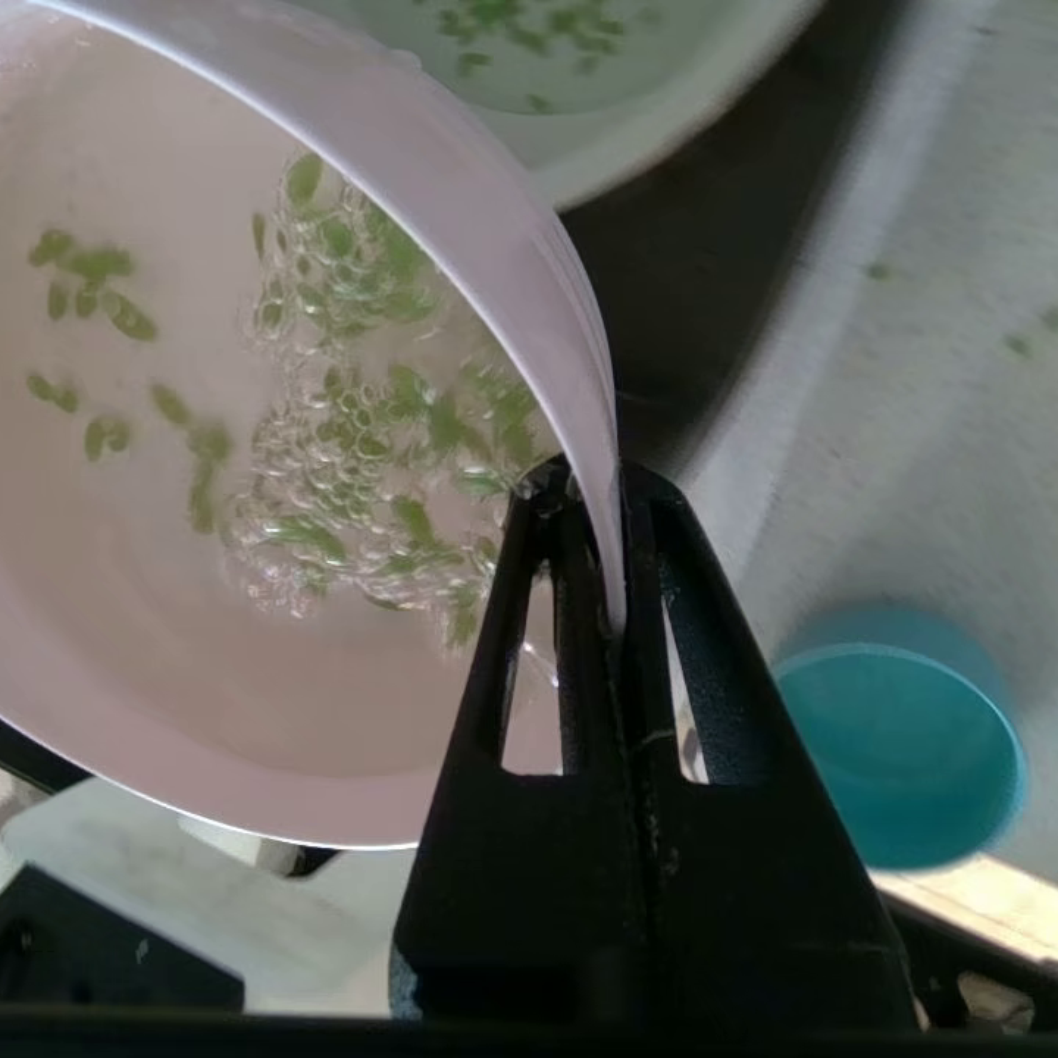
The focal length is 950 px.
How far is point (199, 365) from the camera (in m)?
0.159
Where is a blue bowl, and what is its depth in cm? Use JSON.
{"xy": [894, 692], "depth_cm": 42.3}
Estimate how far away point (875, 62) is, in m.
0.213
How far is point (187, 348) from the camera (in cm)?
15.7
